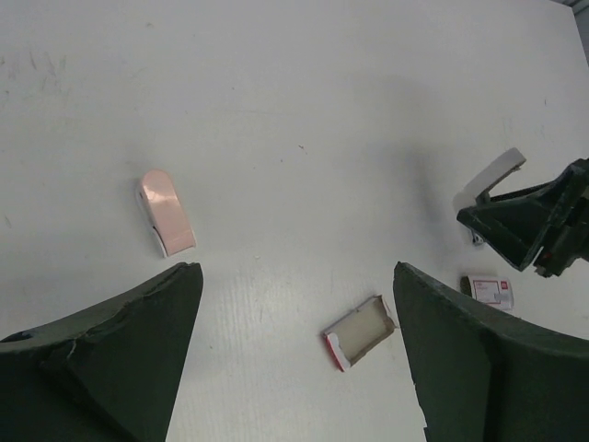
Should the jaws be shifted right to match up with the pink stapler at (156, 192)? Reply YES or NO. Answer: NO
In the approach direction, what's the distance between the fingertips and the pink stapler at (156, 192)? Measure in centimetres. No need to be exact. Don't use digits. Answer: ten centimetres
